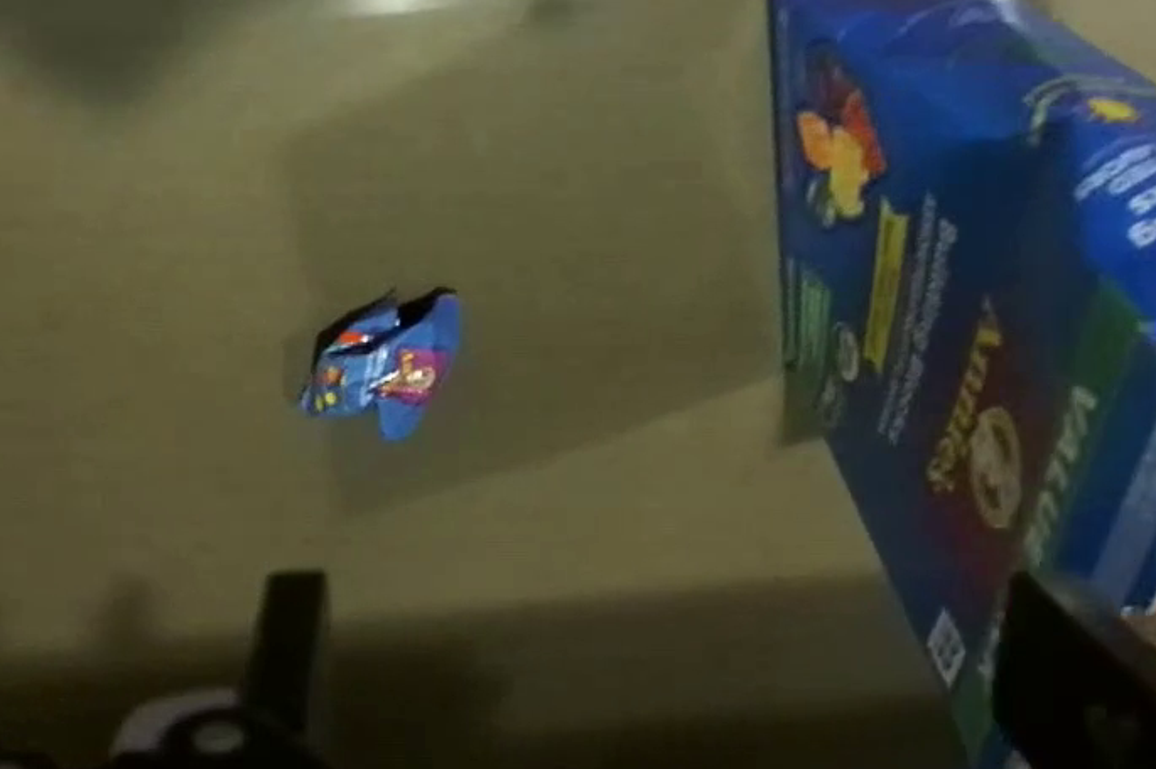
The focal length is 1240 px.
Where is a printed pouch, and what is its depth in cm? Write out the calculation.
Position in the image: (380, 370)
Edge pixels: (320, 332), (447, 374)
Apparent size = √((447 - 320)² + (374 - 332)²) = 134 px
True size ≈ 5.6 cm
Distance = focal length · true size / apparent size = 1240 · 5.6 / 134 = 51.8 cm
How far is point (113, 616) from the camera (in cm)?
61.1
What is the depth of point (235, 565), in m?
0.60
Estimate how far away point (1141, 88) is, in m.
0.32
